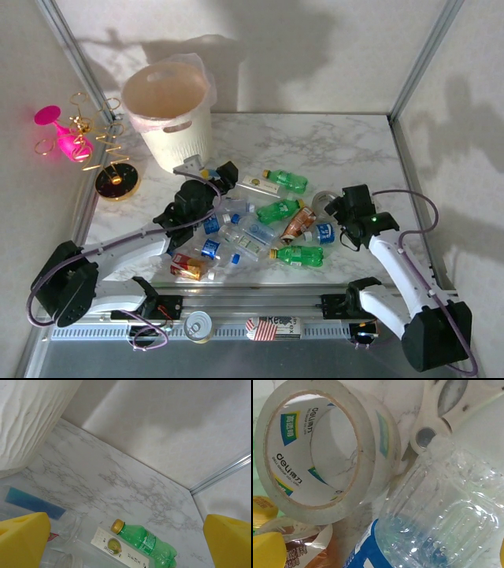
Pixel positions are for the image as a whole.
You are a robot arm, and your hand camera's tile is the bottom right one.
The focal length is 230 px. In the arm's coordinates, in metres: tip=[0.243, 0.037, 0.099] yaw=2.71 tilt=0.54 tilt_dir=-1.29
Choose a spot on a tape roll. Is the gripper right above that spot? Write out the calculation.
Tape roll: at (322, 451)
Spot straight below the gripper: (413, 524)
Gap right in the picture ≈ -0.102 m
Gap up in the picture ≈ 0.038 m
Picture right, in the arm's axes = (cos(yaw), sin(yaw)) = (cos(2.71), sin(2.71)) = (-0.908, 0.418)
Picture up, in the arm's axes = (-sin(yaw), cos(yaw)) = (-0.418, -0.908)
Move = gap right × picture right + gap up × picture up = -0.102 × (-0.908, 0.418) + 0.038 × (-0.418, -0.908) = (0.077, -0.077) m
Goal = tip + move = (0.243, 0.037) + (0.077, -0.077) = (0.320, -0.040) m
Length of the move = √(0.077² + (-0.077)²) = 0.109 m
Lined up (within 0.02 m)? 0.109 ≥ 0.02, so no
